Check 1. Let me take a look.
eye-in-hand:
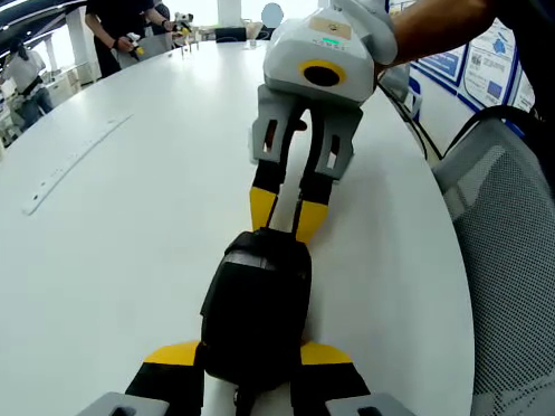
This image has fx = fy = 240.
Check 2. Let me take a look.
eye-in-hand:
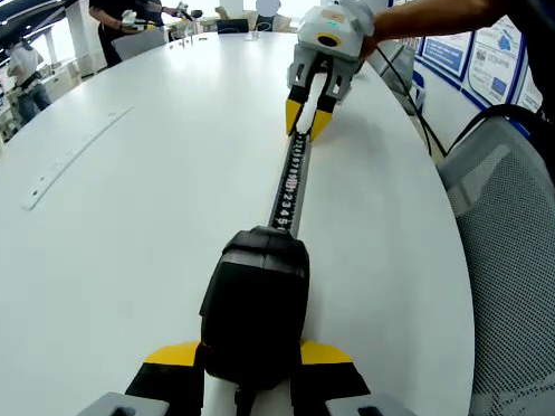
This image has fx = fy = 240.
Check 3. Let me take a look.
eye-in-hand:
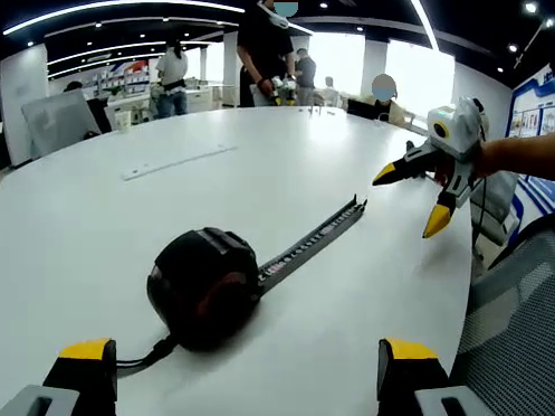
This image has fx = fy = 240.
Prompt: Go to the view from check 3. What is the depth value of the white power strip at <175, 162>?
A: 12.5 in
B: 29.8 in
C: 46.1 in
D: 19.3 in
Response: D

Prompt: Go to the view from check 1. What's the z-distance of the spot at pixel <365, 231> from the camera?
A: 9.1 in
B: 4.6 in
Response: A

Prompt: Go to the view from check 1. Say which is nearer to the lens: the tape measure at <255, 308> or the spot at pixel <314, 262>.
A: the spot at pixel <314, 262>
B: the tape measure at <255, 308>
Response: B

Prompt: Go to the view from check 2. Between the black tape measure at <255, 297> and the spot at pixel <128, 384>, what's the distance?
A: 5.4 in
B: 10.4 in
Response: A

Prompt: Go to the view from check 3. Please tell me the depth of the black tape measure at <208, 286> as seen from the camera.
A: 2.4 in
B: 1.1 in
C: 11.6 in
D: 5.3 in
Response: D

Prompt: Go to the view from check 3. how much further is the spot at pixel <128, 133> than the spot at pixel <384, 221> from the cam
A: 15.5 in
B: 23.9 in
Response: A

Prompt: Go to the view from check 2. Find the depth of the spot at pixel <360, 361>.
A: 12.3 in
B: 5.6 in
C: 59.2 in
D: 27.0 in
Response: B

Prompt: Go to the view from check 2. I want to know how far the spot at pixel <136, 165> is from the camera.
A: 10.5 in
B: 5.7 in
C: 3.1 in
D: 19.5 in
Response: A

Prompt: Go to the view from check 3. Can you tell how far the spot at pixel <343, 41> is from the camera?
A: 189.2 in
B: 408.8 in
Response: A

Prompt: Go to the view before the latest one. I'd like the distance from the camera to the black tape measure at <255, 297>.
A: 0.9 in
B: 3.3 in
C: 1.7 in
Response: B

